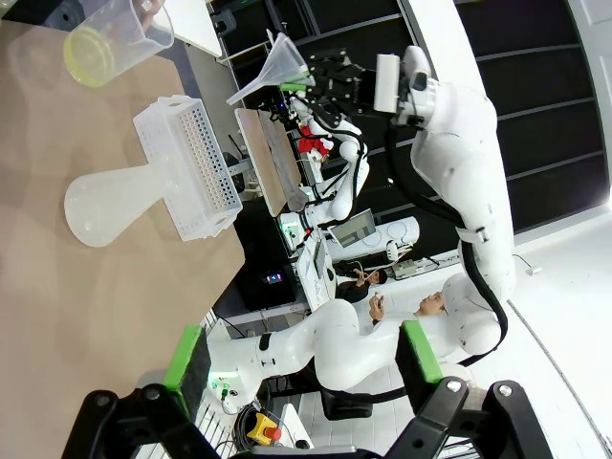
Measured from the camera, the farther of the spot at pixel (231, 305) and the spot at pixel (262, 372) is the spot at pixel (231, 305).
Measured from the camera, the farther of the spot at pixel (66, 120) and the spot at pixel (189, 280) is the spot at pixel (189, 280).
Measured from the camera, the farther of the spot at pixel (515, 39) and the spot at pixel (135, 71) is the spot at pixel (515, 39).
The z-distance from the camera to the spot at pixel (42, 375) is 10.9 inches.
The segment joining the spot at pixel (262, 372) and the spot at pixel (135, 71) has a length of 29.8 inches.
